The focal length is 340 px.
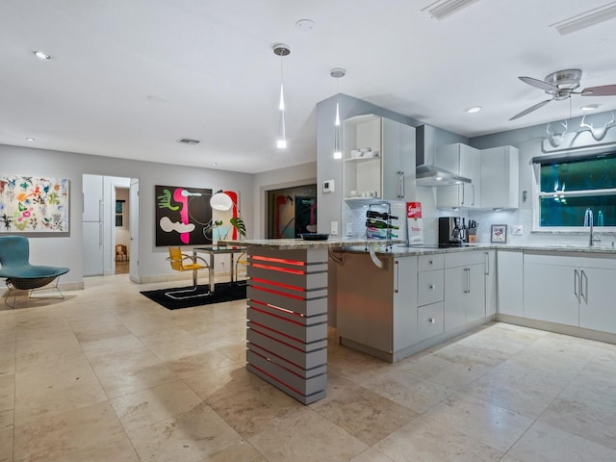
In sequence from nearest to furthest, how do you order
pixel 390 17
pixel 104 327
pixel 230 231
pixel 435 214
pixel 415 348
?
pixel 390 17
pixel 415 348
pixel 104 327
pixel 435 214
pixel 230 231

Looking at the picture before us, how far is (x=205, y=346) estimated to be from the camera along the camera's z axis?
325cm

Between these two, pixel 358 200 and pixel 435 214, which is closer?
pixel 358 200

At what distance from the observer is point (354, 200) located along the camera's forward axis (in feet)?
11.5

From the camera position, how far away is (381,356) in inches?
115

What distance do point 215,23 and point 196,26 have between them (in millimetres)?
136

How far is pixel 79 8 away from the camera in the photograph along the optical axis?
2.15 metres

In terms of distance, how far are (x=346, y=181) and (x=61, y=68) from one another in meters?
2.74

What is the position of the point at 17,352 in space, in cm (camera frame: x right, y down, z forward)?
(-261, 109, 307)

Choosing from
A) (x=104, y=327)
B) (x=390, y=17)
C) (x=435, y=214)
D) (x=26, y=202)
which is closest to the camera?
(x=390, y=17)

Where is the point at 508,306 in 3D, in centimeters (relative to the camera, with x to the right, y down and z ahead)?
(238, 89, 405)

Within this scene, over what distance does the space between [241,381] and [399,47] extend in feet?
9.17

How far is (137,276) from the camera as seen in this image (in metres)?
6.98

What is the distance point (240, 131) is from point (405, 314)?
3.51 meters

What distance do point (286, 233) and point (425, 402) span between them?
20.5 ft

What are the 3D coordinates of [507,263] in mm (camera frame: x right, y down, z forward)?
(2360, 381, 4047)

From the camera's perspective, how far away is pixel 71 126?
461cm

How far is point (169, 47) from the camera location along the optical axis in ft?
8.63

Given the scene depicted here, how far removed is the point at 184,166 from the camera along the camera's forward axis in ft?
24.8

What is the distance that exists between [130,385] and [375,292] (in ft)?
6.54

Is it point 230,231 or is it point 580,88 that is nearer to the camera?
point 580,88

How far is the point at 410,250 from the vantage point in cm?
308

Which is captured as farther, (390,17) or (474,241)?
(474,241)
